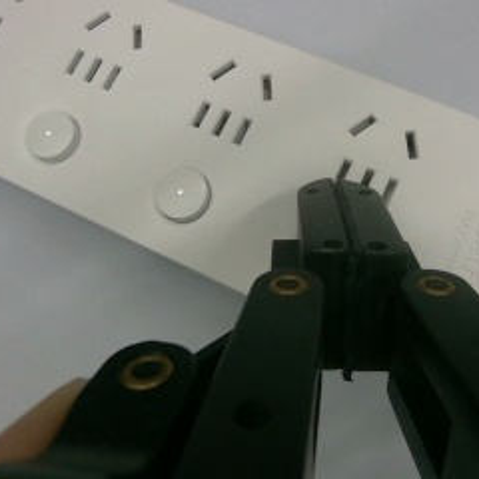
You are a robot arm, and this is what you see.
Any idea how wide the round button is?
0.6 inches.
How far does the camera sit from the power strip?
4.8 inches.
